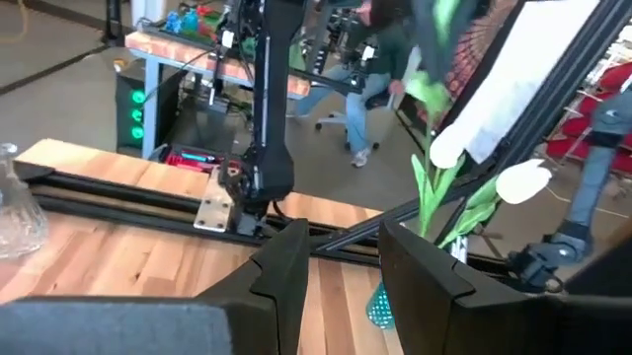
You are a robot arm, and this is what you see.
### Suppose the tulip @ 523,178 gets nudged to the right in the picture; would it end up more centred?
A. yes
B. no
B.

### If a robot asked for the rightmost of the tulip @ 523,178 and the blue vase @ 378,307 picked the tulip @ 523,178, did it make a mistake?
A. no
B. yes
A.

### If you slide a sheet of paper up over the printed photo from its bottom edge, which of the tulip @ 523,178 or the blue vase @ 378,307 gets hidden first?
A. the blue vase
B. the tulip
A.

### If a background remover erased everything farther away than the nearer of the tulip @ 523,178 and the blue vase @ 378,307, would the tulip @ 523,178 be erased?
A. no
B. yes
A.

